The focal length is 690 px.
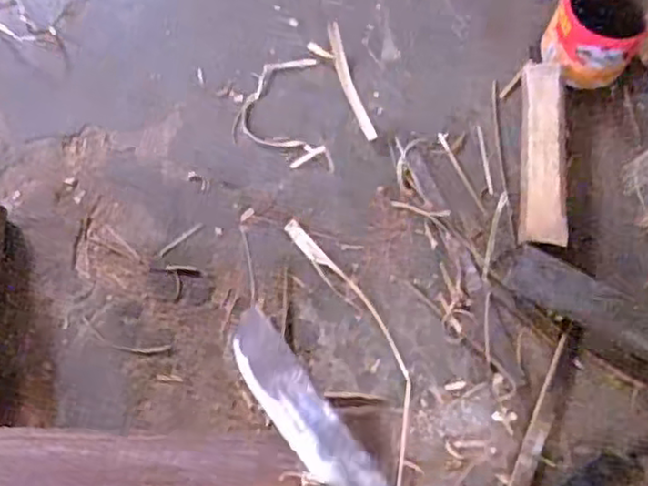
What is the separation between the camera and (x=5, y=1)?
1.244m

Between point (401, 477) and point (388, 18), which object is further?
point (388, 18)

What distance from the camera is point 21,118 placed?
1.180 metres

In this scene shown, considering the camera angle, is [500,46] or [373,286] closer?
[373,286]

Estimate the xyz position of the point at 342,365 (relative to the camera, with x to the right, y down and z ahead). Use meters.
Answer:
(0.029, 0.190, 1.064)

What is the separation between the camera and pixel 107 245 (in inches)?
44.11

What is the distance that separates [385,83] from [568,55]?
29.7 cm

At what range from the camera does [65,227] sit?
1.126 metres

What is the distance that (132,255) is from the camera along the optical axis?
1117 millimetres

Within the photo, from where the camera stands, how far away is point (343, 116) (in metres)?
1.154

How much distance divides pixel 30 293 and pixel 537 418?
2.631 feet

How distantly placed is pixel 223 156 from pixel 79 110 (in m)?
0.266

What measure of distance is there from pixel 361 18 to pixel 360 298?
0.499 meters

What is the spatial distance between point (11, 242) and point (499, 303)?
2.575 feet

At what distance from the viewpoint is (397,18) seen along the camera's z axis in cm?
121.5

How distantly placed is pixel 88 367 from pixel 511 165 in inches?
29.29

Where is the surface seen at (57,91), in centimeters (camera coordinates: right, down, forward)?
(-46.4, -26.4, 119.4)

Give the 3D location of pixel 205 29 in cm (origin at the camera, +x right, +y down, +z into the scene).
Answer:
(-21.1, -38.0, 122.1)

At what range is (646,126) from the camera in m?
1.165

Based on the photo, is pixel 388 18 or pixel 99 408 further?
pixel 388 18

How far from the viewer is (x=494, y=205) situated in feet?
3.612
